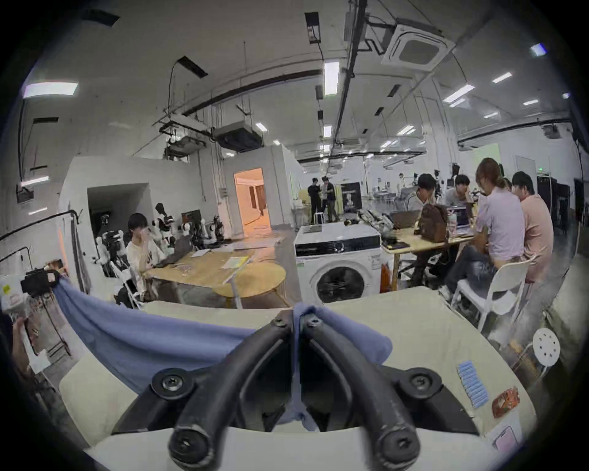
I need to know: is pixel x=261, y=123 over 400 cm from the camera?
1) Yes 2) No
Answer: 1
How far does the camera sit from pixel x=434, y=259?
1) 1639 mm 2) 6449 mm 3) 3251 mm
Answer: 1
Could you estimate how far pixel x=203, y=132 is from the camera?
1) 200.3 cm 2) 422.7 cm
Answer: 2
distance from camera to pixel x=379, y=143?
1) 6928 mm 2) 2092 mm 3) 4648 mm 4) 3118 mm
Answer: 1
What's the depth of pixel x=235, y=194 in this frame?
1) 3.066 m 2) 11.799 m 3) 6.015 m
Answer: 3
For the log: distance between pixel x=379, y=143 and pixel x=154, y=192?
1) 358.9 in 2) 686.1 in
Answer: 1
